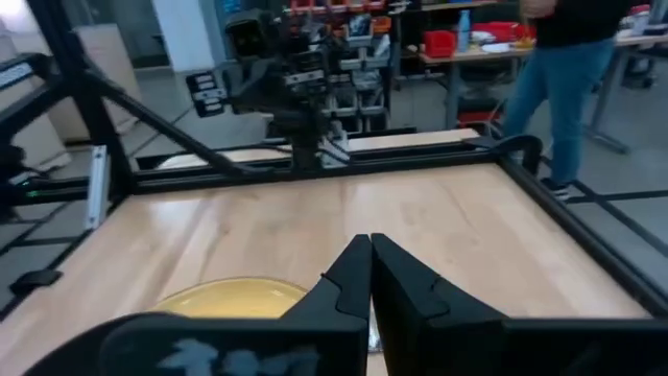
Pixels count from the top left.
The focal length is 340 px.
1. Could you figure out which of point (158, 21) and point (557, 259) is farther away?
Point (158, 21).
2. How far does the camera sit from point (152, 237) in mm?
~534 mm.
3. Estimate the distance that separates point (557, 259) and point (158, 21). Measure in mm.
~5446 mm.
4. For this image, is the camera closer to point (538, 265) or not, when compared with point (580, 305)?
No.
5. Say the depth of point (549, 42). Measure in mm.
~1561 mm.
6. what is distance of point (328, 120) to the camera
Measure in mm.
~636 mm.
